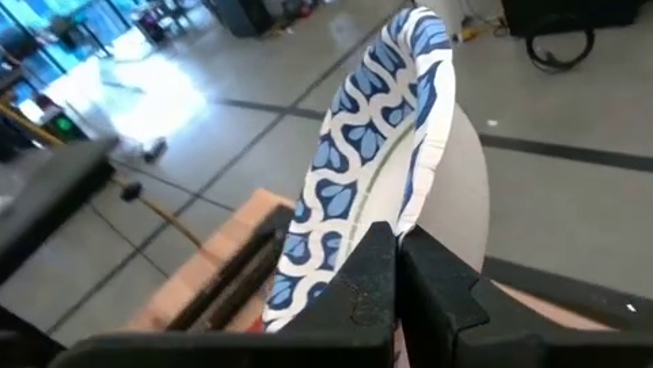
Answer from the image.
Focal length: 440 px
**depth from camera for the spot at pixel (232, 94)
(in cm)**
I'd estimate 369.7 cm.

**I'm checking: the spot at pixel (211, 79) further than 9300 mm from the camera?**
no

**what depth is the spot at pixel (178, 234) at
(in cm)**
Maybe 248.7 cm.

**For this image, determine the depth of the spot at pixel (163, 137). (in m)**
Depth: 3.711 m.

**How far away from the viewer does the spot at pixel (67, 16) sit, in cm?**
It's about 478.0 cm away.

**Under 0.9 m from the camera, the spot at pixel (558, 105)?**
no

